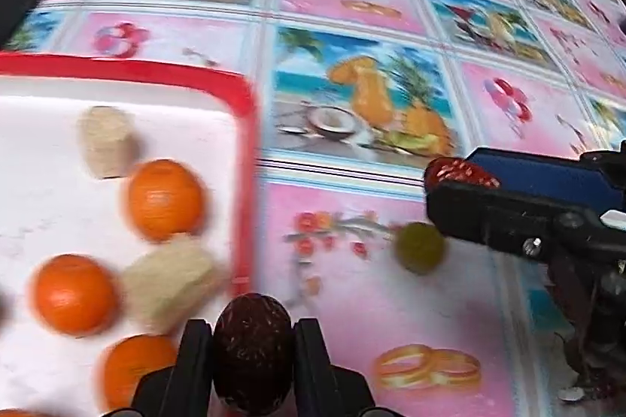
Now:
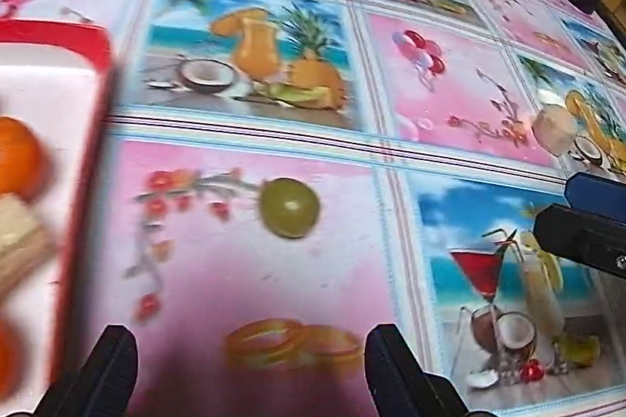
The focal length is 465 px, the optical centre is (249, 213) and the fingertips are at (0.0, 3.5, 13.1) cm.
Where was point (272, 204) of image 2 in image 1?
[402, 244]
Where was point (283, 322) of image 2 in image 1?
[418, 348]
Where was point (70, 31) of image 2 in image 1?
[211, 77]
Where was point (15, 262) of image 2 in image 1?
[195, 298]
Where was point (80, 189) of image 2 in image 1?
[239, 229]
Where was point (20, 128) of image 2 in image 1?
[182, 171]
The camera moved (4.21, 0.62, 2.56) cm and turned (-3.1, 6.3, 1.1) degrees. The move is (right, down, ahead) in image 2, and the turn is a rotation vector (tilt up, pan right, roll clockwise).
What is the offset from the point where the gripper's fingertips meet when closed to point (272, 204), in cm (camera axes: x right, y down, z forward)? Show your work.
In image 1: (402, 244)
Lens distortion: too large to triangulate
Depth by eye ≈ 20.5 cm
Right of the camera = (x − centre x) × depth ÷ focal length = (272 − 249) × 20.5 ÷ 465 = 1.0 cm
Down from the camera = (y − centre y) × depth ÷ focal length = (204 − 213) × 20.5 ÷ 465 = -0.4 cm
Offset = (right, down, depth) − fingertips = (1.0, -0.4, 20.5) − (0.0, 3.5, 13.1) = (1.0, -3.9, 7.4) cm
Is that point where the fingertips would close? no
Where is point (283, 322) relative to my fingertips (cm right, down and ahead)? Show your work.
In image 1: (418, 348)
Lens distortion: too large to triangulate
Depth by eye ≈ 17.8 cm
Right of the camera = (x − centre x) × depth ÷ focal length = (283 − 249) × 17.8 ÷ 465 = 1.3 cm
Down from the camera = (y − centre y) × depth ÷ focal length = (322 − 213) × 17.8 ÷ 465 = 4.2 cm
Offset = (right, down, depth) − fingertips = (1.3, 4.2, 17.8) − (0.0, 3.5, 13.1) = (1.3, 0.7, 4.7) cm
Is that point where the fingertips would close? no
